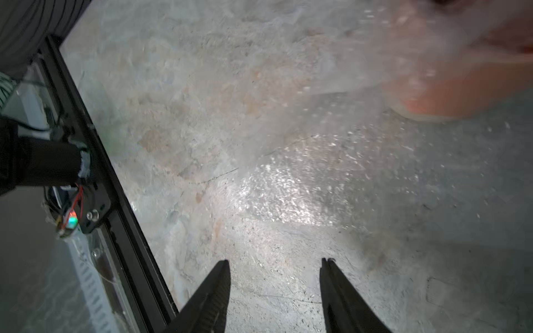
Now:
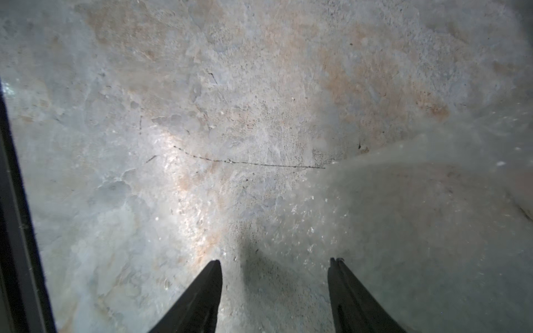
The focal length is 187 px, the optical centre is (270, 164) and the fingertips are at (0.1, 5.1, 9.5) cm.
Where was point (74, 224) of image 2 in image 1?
[162, 239]
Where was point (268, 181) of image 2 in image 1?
[236, 179]
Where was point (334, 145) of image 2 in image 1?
[262, 141]
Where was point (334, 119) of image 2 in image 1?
[257, 127]
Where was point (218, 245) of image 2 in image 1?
[222, 224]
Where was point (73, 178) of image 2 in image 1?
[156, 217]
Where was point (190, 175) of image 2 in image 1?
[200, 193]
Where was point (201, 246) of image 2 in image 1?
[215, 227]
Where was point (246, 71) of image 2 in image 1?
[207, 128]
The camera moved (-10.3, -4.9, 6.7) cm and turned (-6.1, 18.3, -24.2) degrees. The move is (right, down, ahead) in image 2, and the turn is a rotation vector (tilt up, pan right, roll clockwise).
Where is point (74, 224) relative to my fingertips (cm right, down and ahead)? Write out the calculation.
In image 1: (162, 239)
Lens distortion: small, but non-square pixels can throw off triangulation
Depth ≈ 12.1 cm
Right of the camera ≈ -12.8 cm
Down from the camera ≈ 3.6 cm
From the fingertips = (right, down, depth) - fingertips = (-12.8, 3.6, 12.1) - (0.1, 5.1, 9.5) = (-12.9, -1.5, 2.6) cm
Would the fingertips close on that exact spot? no
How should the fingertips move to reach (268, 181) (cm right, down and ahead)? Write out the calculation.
In image 1: (236, 179)
Lens distortion: small
Corrected for the turn = (236, 179) rotated by (6.1, -18.3, 24.2) degrees = (170, 129)
Shift in x = 170 - 268 = -98 px
Pixels from centre = 170 - 270 = -100 px
Depth = (focal length × move right - pixels from centre × move ahead) / shift = (187 × (-10.3) - (-100) × 6.7) / (-98) = (-1926.1 - (-670)) / (-98) = -1256.1 / (-98) = 12.8 cm
Right of the camera = (x - centre x) × depth / focal length = (268 - 270) × 12.8 / 187 = -0.1 cm
Down from the camera = (y - centre y) × depth / focal length = (181 - 164) × 12.8 / 187 = 1.2 cm
From the fingertips = (right, down, depth) - fingertips = (-0.1, 1.2, 12.8) - (0.1, 5.1, 9.5) = (-0.2, -3.9, 3.3) cm
Would the fingertips close on that exact spot? no
